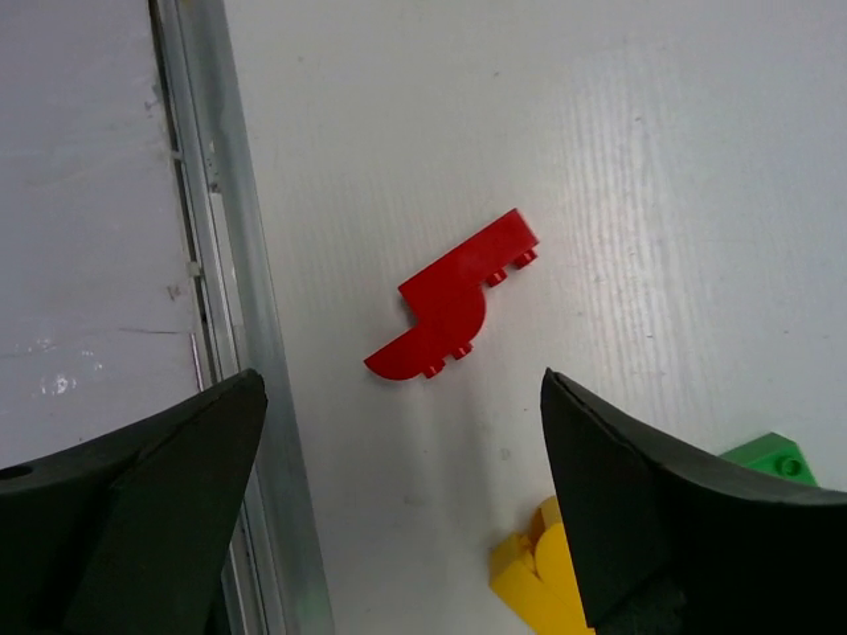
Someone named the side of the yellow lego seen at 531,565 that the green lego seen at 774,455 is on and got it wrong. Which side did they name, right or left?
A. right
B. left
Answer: B
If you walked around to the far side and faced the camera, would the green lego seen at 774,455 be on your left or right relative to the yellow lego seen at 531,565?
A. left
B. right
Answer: A
